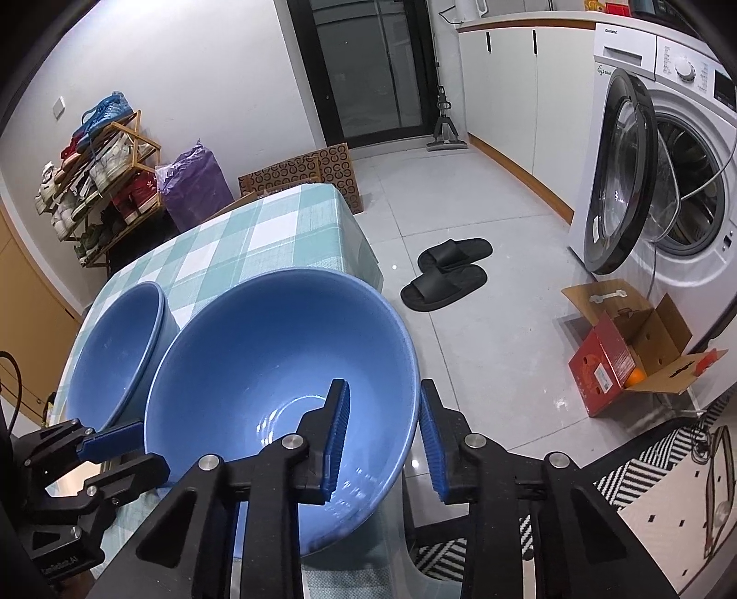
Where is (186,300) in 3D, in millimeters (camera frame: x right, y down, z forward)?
(-274, -26, 328)

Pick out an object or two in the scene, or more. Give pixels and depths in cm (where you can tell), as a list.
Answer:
- table (277, 217): 41.2 cm
- open cardboard box (631, 350)
- shoe rack (102, 184)
- washing machine (668, 184)
- patterned rug (645, 484)

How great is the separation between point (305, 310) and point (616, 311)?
0.69 metres

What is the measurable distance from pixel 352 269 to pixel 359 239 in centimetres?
11.0

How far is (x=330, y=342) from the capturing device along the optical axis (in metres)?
0.19

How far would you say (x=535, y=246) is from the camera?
0.91 meters

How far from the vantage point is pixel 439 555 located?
1.380ft

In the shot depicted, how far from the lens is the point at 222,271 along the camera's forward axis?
35.1cm

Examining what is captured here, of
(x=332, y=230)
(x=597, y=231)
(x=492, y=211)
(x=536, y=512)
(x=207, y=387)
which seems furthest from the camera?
(x=492, y=211)

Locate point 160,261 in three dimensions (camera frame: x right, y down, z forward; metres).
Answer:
(-0.447, -0.116, 0.433)

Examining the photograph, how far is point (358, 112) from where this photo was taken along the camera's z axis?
1422 mm

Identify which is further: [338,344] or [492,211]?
[492,211]

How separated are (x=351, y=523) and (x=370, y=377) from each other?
0.09 m

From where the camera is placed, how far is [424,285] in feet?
2.66

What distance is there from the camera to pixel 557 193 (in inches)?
36.79

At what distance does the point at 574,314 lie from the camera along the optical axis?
708 mm

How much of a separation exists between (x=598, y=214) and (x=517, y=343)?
1.375 feet

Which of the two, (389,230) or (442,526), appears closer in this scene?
(442,526)
